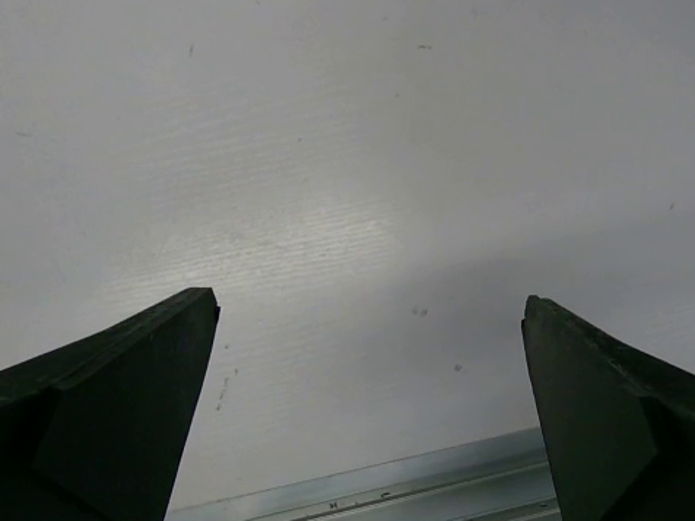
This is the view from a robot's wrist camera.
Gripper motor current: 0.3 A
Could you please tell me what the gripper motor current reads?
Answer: The gripper motor current reads 0.3 A.
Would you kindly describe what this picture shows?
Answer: Two dark gripper fingers reach in from the lower left and right over a scuffed, pale surface, with a grey metallic-looking strip along the bottom.
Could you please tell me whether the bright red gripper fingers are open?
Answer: They're open, but black rather than red.
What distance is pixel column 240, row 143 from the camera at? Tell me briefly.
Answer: The distance between the lens and pixel column 240, row 143 is 35.1 cm.
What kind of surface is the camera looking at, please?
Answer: It is a pale, whitish surface with a faint grain and some small dark marks.
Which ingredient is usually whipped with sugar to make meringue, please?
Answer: Egg whites.
